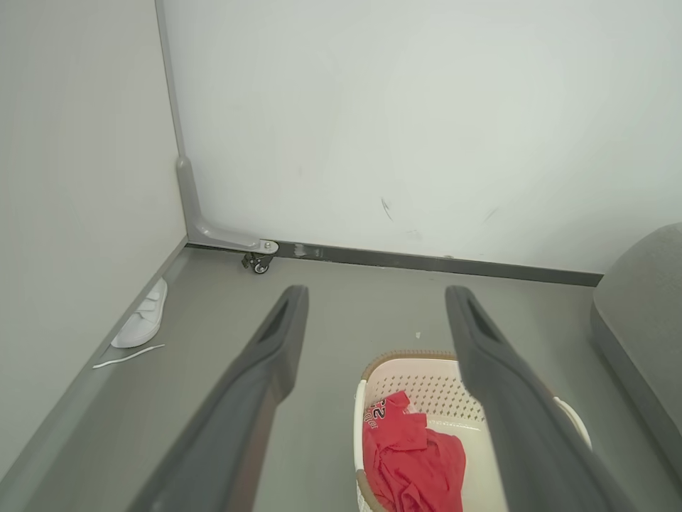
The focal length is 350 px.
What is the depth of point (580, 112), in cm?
71.0
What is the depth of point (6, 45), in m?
0.319
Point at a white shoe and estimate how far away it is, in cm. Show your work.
Location: (143, 324)
Edge pixels: (125, 348), (166, 296)
Apparent span = √((166 - 125)² + (348 - 296)²) = 66 px
Actual span ≈ 12.2 cm
Distance from the camera = focal length × actual span / apparent span = 350 × 12.2 / 66 = 64.7 cm
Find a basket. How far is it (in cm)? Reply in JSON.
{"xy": [420, 374], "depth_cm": 53.5}
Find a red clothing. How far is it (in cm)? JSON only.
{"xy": [414, 457], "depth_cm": 49.6}
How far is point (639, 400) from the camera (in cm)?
62.8
